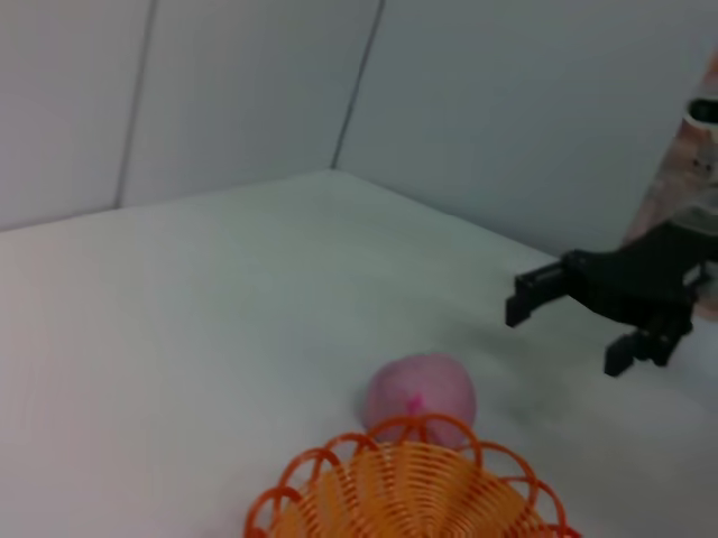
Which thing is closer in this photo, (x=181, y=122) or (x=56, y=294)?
(x=56, y=294)

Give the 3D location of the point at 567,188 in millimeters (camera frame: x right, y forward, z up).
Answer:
(244, 779, 95)

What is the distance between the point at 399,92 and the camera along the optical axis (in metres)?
0.815

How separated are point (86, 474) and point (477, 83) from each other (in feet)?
2.044

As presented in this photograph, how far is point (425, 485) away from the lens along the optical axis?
32.7cm

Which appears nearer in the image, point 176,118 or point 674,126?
point 176,118

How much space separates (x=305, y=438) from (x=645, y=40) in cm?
57.6

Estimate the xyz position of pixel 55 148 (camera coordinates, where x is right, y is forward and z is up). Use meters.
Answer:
(-0.208, 0.486, 0.087)

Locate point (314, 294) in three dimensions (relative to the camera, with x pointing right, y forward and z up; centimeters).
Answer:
(-2.8, 52.7, -1.7)

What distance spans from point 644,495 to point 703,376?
0.237m

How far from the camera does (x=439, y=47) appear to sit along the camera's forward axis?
78.4 cm

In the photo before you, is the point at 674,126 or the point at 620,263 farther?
the point at 674,126

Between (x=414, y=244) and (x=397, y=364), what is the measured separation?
0.331 m

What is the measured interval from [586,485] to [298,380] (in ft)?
0.584

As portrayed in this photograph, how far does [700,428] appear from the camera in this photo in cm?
50.6

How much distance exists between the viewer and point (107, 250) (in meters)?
0.497

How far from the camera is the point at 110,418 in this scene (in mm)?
338

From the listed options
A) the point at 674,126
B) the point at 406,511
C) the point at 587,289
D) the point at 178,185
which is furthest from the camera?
the point at 674,126

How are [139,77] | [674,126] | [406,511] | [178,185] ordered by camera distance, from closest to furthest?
[406,511] < [139,77] < [178,185] < [674,126]

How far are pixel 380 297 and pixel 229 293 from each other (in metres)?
0.131

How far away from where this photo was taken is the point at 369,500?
30.7 centimetres

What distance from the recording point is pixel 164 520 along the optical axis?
11.46 inches

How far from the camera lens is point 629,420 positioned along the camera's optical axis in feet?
1.596
